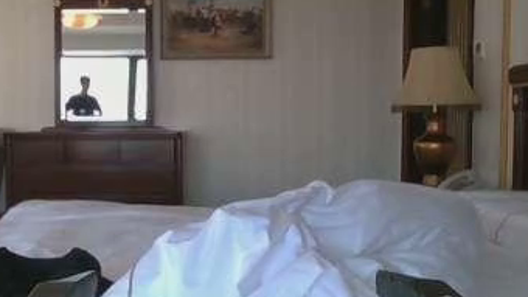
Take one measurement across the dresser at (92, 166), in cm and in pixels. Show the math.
True span ≈ 112.3 cm
Endpoints: (6, 166), (180, 166)
Span in the image = 180 - 6 = 174 px
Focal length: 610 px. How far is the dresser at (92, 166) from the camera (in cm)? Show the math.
Depth = focal length × true span / span in the image = 610 × 112.3 / 174 = 393.7 cm
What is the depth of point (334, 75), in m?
4.369
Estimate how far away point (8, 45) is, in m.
4.387
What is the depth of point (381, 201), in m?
1.120
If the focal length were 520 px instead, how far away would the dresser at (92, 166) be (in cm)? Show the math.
Depth = focal length × true span / span in the image = 520 × 112.3 / 174 = 335.6 cm
